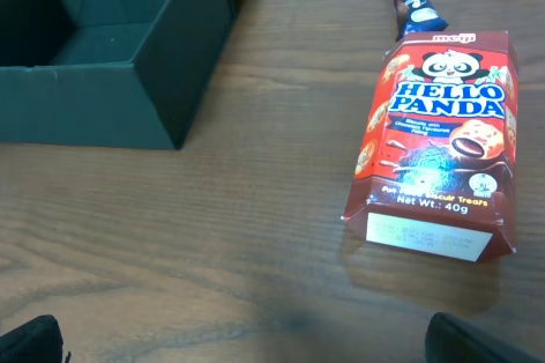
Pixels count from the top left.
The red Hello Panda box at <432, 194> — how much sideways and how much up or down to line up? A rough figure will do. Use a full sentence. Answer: The horizontal and vertical correction to target the red Hello Panda box at <432, 194> is 90 mm right and 4 mm up.
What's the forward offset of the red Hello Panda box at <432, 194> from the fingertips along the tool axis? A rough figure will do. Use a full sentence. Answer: Along the gripper's pointing direction, the red Hello Panda box at <432, 194> lies ahead of the fingertips by 90 mm.
